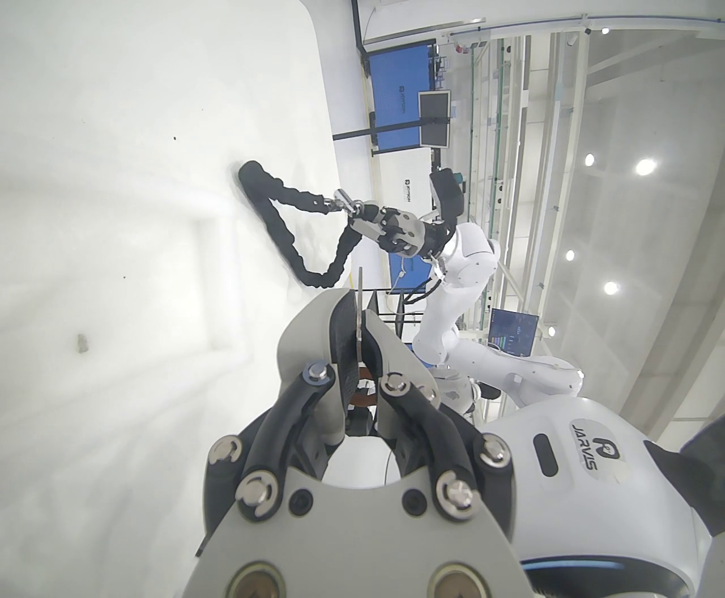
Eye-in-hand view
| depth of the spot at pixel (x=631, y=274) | 3.60 metres. |
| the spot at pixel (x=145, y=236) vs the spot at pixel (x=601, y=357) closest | The spot at pixel (x=145, y=236). |
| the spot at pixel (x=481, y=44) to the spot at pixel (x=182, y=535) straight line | 5.41 metres. |
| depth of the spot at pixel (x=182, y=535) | 0.24 metres. |
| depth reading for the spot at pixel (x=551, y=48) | 3.44 metres. |
